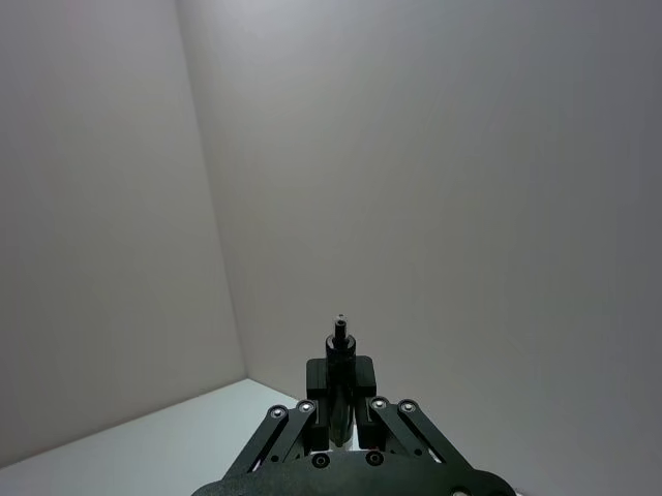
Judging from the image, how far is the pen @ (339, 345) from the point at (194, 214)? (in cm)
About 76.6cm.
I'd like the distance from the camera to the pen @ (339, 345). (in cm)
About 14.0cm.
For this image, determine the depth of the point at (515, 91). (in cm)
About 35.3cm.
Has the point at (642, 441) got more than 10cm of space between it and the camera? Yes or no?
Yes.
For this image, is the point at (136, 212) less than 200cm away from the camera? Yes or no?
Yes.
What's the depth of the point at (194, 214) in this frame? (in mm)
About 845mm.
